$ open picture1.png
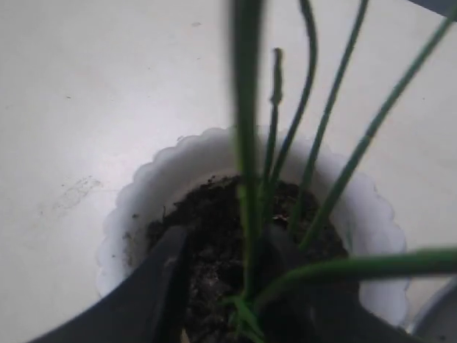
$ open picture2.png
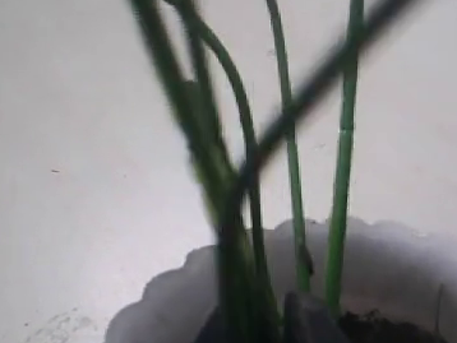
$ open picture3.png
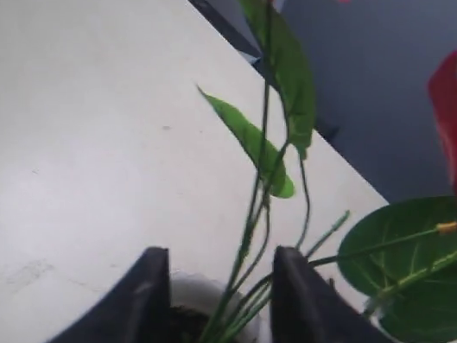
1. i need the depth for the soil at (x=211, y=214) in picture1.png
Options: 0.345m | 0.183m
0.183m
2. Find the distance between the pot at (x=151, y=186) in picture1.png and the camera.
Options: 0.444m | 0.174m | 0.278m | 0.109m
0.174m
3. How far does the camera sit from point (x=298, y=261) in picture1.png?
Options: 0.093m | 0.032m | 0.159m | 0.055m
0.093m
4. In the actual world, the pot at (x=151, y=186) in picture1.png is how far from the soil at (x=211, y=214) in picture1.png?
0.033m
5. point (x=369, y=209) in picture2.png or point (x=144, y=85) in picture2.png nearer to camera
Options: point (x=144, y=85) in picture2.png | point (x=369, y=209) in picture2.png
point (x=369, y=209) in picture2.png
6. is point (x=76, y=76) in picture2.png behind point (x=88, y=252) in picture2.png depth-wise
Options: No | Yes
Yes
